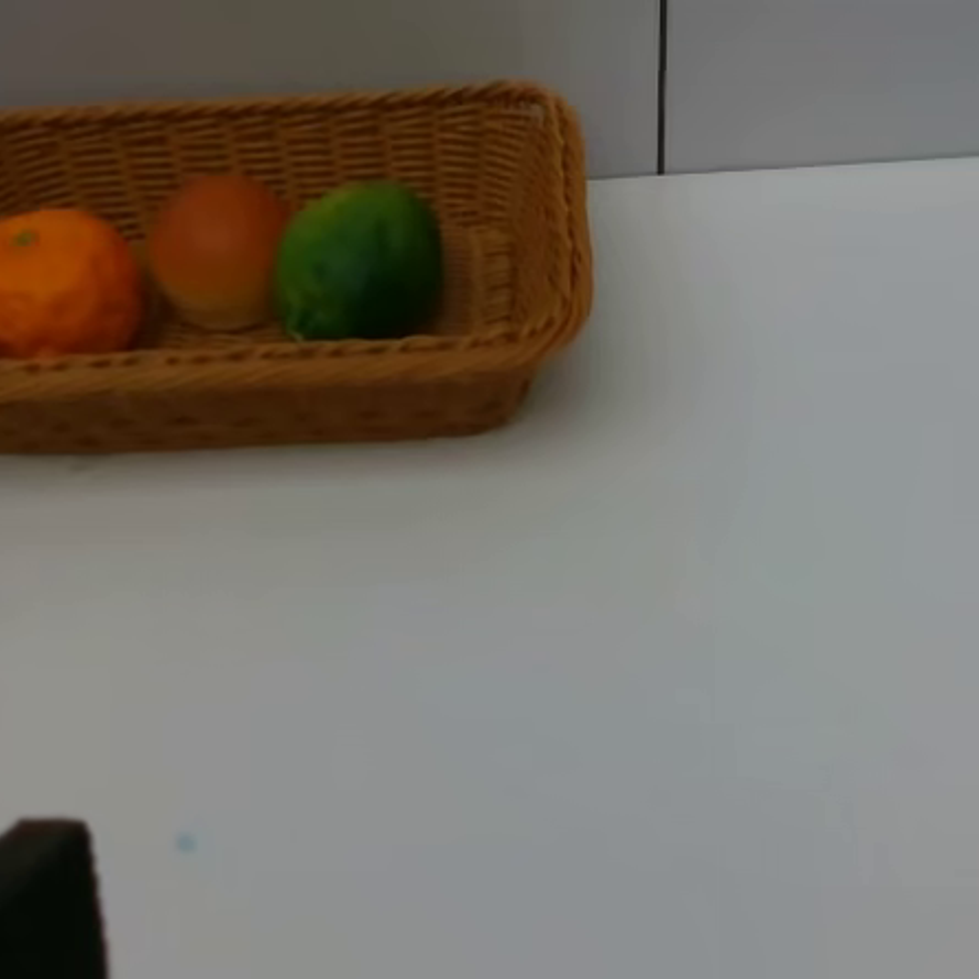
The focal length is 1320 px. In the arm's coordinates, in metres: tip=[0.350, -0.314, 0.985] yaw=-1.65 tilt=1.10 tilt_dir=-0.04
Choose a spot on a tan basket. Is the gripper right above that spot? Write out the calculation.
Tan basket: at (489, 377)
Spot straight below the gripper: below the image
Error right in the image ≈ -0.036 m
Error up in the image ≈ 0.316 m
Image right, in the arm's axes = (cos(yaw), sin(yaw)) = (cos(-1.65), sin(-1.65)) = (-0.079, -0.997)
Image up, in the arm's axes = (-sin(yaw), cos(yaw)) = (0.997, -0.079)
Move = error right × image right + error up × image up = -0.036 × (-0.079, -0.997) + 0.316 × (0.997, -0.079) = (0.318, 0.011) m
New position = tip + move = (0.350, -0.314) + (0.318, 0.011) = (0.668, -0.303) m
Distance to move = √(0.318² + 0.011²) = 0.318 m
Lined up (within 0.02 m)? 0.318 ≥ 0.02, so no
